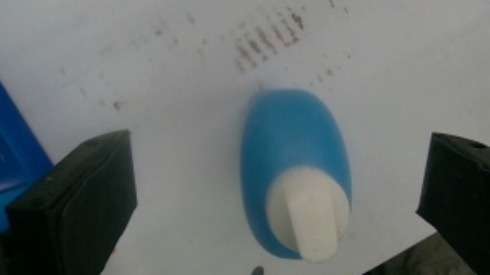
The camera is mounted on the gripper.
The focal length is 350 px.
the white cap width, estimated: 3 cm
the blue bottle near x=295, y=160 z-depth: 15 cm
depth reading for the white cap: 13 cm
